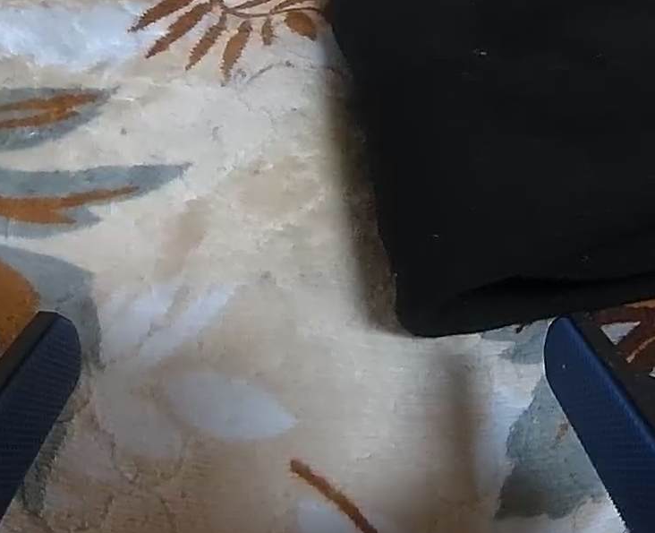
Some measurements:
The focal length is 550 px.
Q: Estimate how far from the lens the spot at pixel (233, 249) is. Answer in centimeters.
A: About 15.4 centimeters
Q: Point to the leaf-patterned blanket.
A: (126, 178)
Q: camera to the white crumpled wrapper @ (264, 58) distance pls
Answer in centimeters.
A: No white crumpled wrapper visible
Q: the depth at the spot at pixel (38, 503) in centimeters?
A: About 10.8 centimeters
